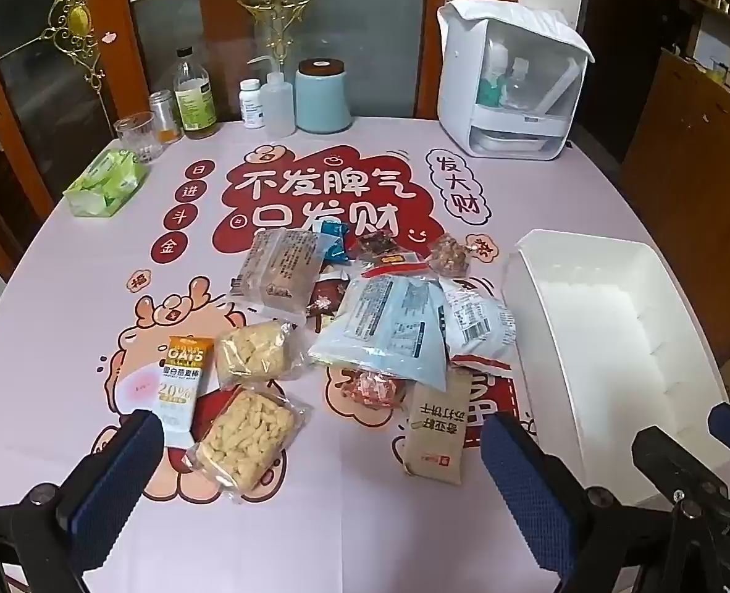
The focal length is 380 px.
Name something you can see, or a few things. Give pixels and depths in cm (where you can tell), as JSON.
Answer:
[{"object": "green tissue pack", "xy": [108, 184], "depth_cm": 51.7}, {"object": "glass", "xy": [139, 134]}, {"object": "light blue pouch", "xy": [386, 328], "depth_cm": 36.1}, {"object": "brown cracker pack", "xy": [435, 432], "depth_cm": 33.2}, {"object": "table", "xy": [321, 537], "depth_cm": 27.6}, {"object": "white appliance", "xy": [509, 79], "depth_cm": 56.6}]

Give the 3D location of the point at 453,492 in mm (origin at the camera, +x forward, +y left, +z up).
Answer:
(309, -86, -177)

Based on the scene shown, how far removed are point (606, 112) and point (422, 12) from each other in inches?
107.09

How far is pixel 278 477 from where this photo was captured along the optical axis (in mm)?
306

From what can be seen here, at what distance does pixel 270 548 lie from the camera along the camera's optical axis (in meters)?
0.26

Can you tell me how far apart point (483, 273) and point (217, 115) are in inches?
26.23

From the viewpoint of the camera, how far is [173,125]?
64.8 cm

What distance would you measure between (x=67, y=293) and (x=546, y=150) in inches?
34.93

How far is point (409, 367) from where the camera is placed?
0.34m

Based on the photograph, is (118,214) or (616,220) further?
(616,220)

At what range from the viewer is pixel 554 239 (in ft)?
1.38

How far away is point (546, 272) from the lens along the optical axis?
45.8cm

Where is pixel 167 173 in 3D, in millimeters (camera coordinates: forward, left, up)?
(593, 349, 226)

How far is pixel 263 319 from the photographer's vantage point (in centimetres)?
41.4

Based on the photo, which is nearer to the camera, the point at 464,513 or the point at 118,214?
the point at 464,513

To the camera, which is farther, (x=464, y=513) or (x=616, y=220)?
(x=616, y=220)

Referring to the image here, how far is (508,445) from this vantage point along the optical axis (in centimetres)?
9.5

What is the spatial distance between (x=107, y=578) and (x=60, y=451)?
0.489 feet
